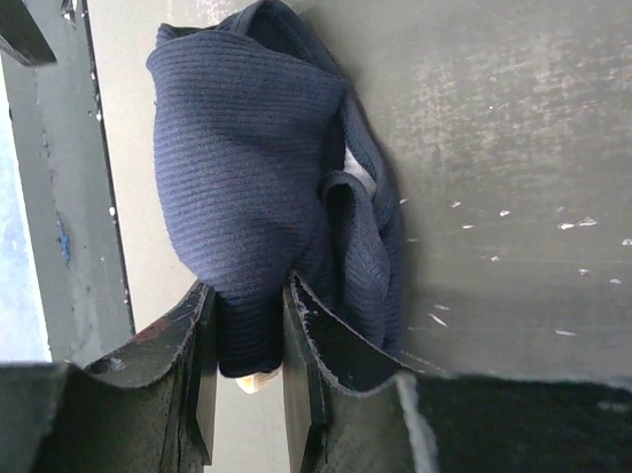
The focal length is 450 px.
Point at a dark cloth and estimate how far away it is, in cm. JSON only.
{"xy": [258, 115], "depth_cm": 12.3}
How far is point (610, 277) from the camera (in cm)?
10.4
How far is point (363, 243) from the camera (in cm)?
13.0
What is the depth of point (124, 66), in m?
0.23
